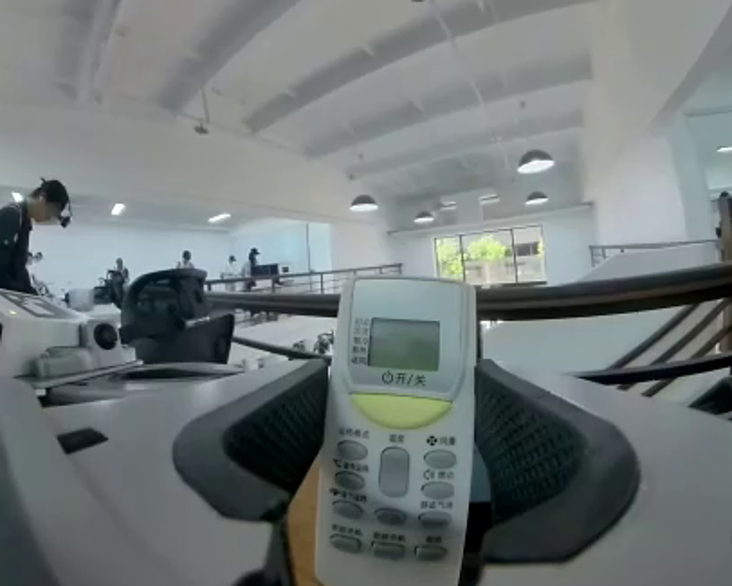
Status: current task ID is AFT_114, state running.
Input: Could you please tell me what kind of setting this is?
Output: A large, bright indoor space
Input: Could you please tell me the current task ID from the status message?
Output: The current task ID is AFT_114.
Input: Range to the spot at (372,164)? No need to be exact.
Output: About 5.3 metres.
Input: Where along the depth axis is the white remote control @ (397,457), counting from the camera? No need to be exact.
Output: Looks like 0.1 metres.
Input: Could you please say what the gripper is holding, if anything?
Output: A white remote control
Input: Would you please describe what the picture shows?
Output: A white remote control with a yellow-green button is held upright between two dark gripper pads, in a bright white hall with railings, hanging lamps and several people in the background.
